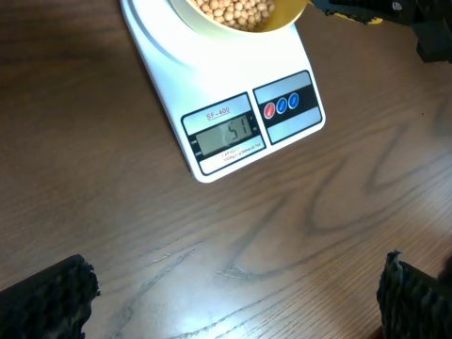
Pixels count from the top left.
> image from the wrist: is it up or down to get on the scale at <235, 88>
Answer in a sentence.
To face the scale at <235, 88> head-on, the arm should shift in its camera frame up.
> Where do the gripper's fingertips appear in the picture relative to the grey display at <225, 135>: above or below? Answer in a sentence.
The gripper's fingertips appear below the grey display at <225, 135> in the picture.
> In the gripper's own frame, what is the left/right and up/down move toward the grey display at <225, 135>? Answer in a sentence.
The sideways and vertical offset from the gripper's axis to the grey display at <225, 135> is 1.3 centimetres left and 2.1 centimetres down.
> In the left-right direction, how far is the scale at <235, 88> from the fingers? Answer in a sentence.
With respect to the gripper tips, the lateral displacement of the scale at <235, 88> is 0.4 centimetres left.
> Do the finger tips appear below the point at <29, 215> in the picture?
Yep.
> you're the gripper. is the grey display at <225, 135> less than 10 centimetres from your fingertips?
nope
